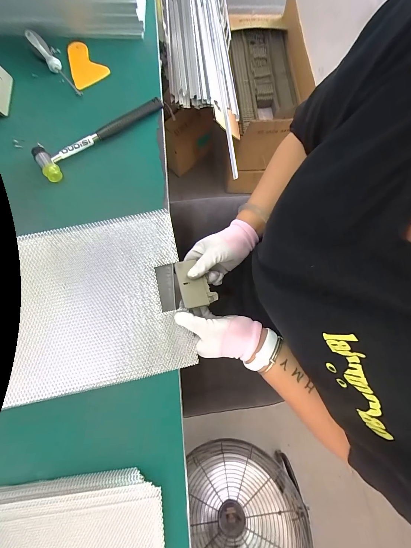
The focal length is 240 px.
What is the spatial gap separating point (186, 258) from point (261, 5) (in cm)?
157.3

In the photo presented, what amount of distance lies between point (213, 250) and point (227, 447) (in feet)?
2.711

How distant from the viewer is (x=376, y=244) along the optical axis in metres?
0.208

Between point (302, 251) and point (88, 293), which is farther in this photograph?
point (88, 293)

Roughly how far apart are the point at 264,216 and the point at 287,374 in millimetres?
249

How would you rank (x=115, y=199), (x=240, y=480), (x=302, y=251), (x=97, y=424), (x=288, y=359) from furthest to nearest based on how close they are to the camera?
(x=240, y=480) → (x=115, y=199) → (x=97, y=424) → (x=288, y=359) → (x=302, y=251)

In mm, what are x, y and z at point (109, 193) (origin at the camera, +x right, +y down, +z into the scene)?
(-203, -170, 509)

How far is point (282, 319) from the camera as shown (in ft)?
0.959

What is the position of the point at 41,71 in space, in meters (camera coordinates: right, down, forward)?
(-0.315, -0.387, 0.463)

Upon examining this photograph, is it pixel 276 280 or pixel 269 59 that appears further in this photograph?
pixel 269 59

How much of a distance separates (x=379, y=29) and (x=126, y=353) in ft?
1.476

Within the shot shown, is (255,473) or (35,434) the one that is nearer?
(35,434)

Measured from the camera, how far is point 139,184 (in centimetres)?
51.9

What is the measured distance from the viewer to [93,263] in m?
0.390

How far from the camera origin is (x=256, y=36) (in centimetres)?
97.3

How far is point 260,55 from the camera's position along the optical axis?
95.3 centimetres

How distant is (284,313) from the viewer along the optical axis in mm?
286

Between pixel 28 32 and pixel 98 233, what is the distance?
410 mm

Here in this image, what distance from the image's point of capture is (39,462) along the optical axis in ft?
1.125

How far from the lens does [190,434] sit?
3.345ft

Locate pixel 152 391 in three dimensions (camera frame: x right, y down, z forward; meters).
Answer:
(-0.095, 0.210, 0.433)

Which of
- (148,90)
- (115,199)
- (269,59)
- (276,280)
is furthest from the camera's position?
(269,59)

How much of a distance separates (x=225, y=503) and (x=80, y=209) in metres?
0.918
